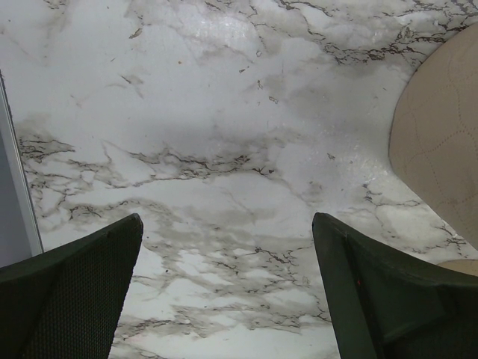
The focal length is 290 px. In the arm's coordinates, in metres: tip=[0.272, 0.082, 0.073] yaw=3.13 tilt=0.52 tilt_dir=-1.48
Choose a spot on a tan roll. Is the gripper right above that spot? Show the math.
Tan roll: at (434, 137)
Where the gripper would land: (235, 179)
Error right in the picture ≈ 0.100 m
Error up in the picture ≈ 0.042 m
Picture right, in the arm's axes = (cos(yaw), sin(yaw)) = (cos(3.13), sin(3.13)) = (-1.000, 0.012)
Picture up, in the arm's axes = (-sin(yaw), cos(yaw)) = (-0.012, -1.000)
Move = error right × picture right + error up × picture up = 0.100 × (-1.000, 0.012) + 0.042 × (-0.012, -1.000) = (-0.101, -0.041) m
Goal = tip + move = (0.272, 0.082) + (-0.101, -0.041) = (0.171, 0.041) m
Length of the move = √((-0.101)² + (-0.041)²) = 0.109 m
Lined up (within 0.02 m)? 0.109 ≥ 0.02, so no
